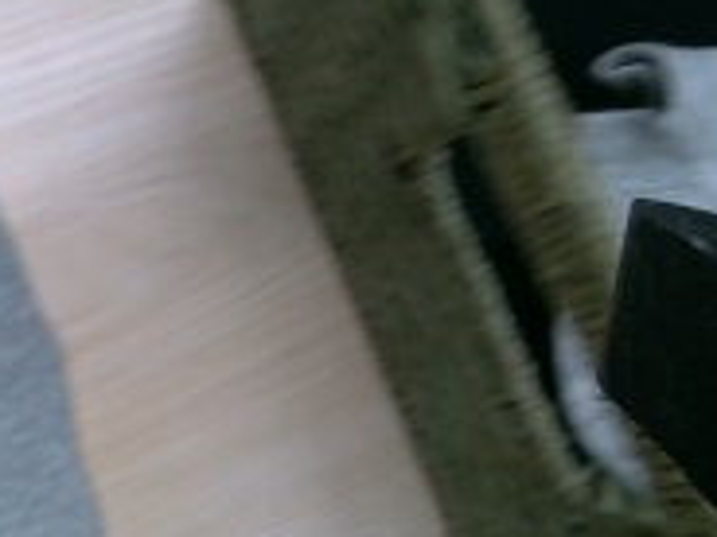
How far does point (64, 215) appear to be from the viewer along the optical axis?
0.762 ft

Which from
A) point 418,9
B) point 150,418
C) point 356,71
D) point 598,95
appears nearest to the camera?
point 418,9

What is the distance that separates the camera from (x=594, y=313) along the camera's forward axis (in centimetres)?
15.1

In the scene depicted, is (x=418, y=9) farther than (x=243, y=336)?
No

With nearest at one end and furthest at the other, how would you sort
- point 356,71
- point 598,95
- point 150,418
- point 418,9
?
point 418,9, point 356,71, point 150,418, point 598,95

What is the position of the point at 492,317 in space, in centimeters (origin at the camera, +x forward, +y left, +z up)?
(18.7, -2.7, -1.0)

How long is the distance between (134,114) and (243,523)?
0.399 feet

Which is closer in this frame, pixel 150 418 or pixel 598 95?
pixel 150 418

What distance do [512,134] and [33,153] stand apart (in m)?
0.144

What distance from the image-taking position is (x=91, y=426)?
0.227m

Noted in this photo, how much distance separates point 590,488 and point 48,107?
17.1 centimetres

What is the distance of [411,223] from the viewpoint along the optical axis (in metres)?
0.201

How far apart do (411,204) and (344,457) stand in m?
0.086

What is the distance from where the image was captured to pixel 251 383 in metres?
0.242

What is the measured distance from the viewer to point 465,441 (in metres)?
0.219

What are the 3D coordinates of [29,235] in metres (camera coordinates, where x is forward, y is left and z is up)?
(0.229, 0.094, 0.009)

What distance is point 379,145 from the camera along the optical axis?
0.199m

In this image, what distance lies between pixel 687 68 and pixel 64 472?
194mm

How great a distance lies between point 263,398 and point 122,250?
58 mm

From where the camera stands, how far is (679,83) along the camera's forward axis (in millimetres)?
231

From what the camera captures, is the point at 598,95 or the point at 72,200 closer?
the point at 72,200

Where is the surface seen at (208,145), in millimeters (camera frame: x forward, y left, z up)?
(248, 45, 37)

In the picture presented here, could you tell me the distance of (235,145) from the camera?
0.250 m
